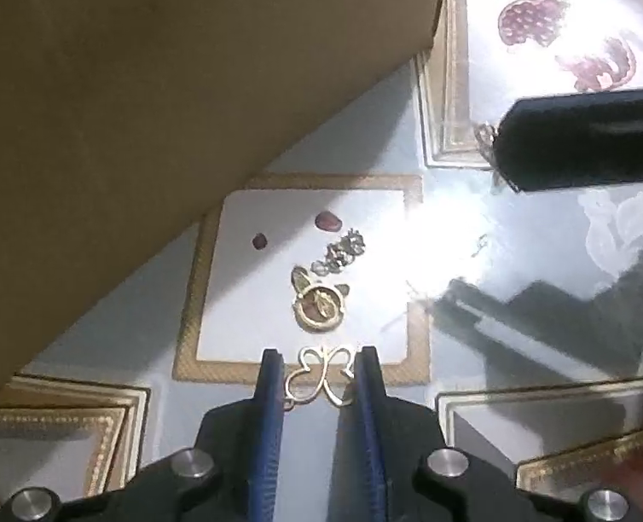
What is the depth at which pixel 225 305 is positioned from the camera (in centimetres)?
14.4

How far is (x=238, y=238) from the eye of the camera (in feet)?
0.506

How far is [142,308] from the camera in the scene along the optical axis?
14.3 centimetres

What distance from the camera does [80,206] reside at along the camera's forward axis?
115 millimetres

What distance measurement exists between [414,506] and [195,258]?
10.0 centimetres

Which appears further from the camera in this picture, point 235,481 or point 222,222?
point 222,222

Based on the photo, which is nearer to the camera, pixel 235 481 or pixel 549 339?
pixel 235 481

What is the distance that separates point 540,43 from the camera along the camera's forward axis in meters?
0.193

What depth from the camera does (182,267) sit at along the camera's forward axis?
150 mm

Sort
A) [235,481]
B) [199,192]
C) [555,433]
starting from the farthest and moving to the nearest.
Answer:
[199,192]
[555,433]
[235,481]

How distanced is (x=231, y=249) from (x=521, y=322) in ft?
0.281

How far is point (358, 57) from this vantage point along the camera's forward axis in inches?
6.44

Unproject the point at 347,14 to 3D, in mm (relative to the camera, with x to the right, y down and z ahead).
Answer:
(8, -73, 143)

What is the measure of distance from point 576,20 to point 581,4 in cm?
1.2

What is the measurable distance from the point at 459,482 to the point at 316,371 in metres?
0.062

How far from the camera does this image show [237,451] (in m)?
0.088

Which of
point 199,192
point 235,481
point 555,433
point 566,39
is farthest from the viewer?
point 566,39

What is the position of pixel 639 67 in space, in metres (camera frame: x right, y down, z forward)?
(0.134, -0.080, 0.181)

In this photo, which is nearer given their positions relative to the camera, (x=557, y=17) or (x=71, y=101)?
(x=71, y=101)

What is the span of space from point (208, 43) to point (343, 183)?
0.066 metres

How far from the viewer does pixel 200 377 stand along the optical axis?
0.438 ft

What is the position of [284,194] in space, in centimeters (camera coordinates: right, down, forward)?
(-1.2, -2.1, 16.2)
